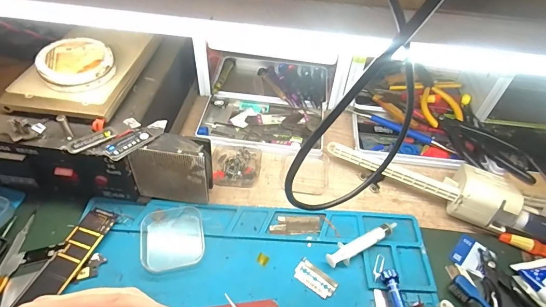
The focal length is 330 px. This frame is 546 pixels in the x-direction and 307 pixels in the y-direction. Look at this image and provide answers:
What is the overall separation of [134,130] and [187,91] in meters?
0.188

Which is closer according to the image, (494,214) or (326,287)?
(326,287)

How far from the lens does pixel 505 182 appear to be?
39.1cm

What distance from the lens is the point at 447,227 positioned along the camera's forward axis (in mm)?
392

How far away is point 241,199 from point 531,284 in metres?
0.321

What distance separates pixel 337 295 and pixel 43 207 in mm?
340

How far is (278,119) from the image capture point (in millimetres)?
497

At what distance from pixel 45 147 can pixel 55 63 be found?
0.094 meters

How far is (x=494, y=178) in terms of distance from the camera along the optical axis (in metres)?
0.394

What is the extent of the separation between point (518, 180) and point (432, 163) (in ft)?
0.349

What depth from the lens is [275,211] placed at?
386 mm

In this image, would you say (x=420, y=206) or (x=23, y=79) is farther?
(x=420, y=206)

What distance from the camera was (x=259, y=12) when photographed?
0.707ft

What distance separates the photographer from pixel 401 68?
1.818 ft

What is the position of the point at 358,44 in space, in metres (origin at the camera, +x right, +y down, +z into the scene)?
(0.112, -0.143, 0.436)

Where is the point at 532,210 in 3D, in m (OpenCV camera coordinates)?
(0.290, 0.064, 0.371)

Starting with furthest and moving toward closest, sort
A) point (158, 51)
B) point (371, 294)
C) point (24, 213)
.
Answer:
point (158, 51) > point (24, 213) > point (371, 294)

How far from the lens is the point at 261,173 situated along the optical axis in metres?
0.434

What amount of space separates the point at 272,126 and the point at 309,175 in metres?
0.099

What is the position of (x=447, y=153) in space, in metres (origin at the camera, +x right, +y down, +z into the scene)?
(0.244, 0.000, 0.466)

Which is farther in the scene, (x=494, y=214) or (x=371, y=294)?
(x=494, y=214)

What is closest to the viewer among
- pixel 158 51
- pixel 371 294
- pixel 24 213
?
pixel 371 294

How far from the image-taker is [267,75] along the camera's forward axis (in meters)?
0.564
